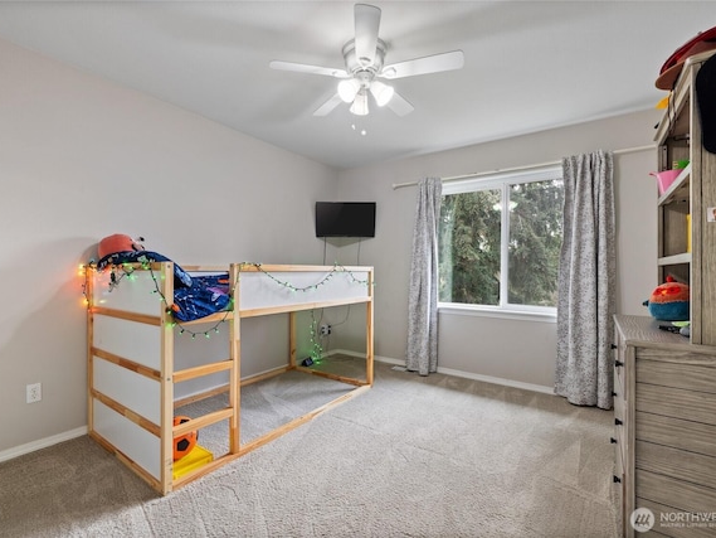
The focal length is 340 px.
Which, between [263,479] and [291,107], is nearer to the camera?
[263,479]

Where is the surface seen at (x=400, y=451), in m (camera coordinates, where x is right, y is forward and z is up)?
(0.26, 2.10, -1.12)

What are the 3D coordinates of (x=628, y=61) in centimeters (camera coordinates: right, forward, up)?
(162, 212, 125)

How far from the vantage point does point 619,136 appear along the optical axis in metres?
2.86

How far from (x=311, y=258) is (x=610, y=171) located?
2.96 m

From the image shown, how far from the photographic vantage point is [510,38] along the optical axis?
189 cm

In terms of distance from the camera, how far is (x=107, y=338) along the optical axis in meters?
2.03

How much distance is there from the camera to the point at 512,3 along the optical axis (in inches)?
64.7

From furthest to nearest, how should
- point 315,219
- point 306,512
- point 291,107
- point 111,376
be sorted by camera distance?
1. point 315,219
2. point 291,107
3. point 111,376
4. point 306,512

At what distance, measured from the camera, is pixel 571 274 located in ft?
9.63

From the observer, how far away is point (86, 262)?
7.15 ft

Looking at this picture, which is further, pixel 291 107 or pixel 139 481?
pixel 291 107

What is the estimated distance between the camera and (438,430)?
239 cm

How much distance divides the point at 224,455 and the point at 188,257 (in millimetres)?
1559

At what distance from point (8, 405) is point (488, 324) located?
3.67 m

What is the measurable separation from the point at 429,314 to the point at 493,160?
5.45 ft

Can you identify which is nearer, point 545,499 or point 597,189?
point 545,499

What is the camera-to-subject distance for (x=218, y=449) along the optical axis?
6.81 feet

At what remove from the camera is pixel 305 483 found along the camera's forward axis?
5.76 ft

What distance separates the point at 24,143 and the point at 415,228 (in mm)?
3163

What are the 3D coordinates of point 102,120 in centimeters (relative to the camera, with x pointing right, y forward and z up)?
(-175, 225, 102)

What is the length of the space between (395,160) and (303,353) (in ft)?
8.19

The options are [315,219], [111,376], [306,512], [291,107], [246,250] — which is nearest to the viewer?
[306,512]
